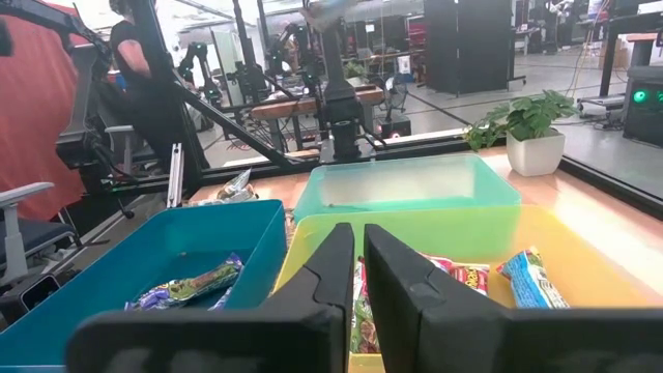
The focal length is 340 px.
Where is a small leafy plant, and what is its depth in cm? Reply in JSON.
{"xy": [523, 117], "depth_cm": 52.2}
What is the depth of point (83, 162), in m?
0.742
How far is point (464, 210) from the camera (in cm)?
34.7
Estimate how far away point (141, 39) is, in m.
0.670
